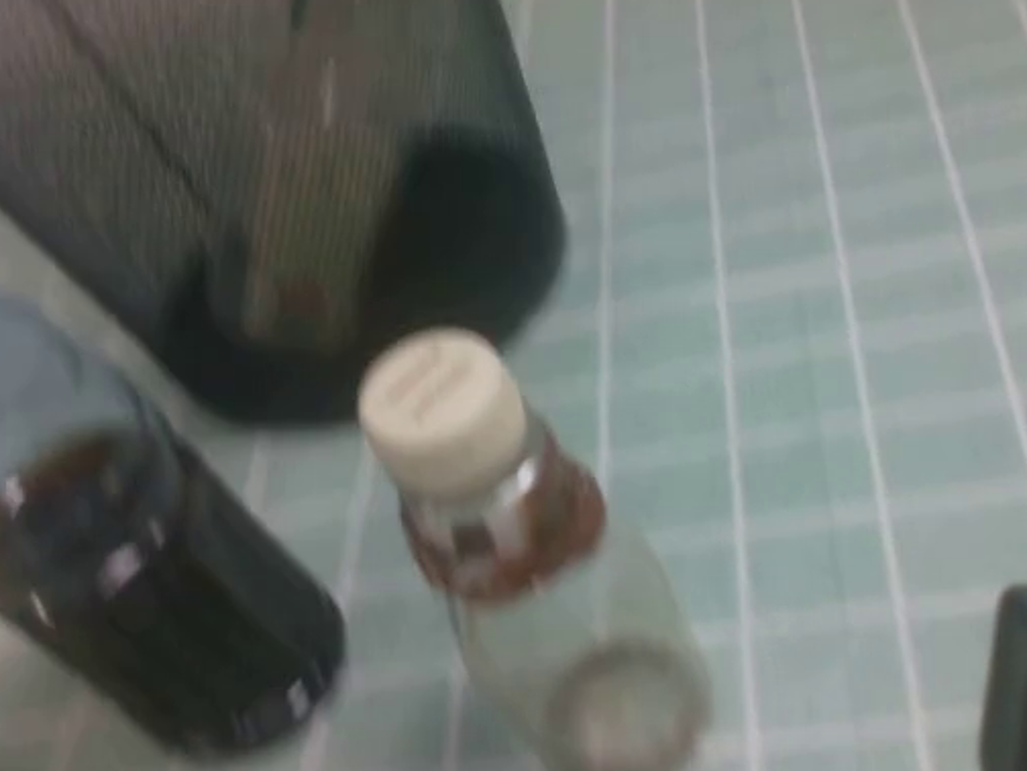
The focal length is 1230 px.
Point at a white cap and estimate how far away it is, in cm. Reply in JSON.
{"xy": [443, 413], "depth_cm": 25.4}
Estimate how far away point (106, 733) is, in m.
0.46
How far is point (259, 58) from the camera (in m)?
0.41
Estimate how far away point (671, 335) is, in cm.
50.8
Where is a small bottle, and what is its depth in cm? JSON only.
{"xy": [573, 633], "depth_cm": 30.3}
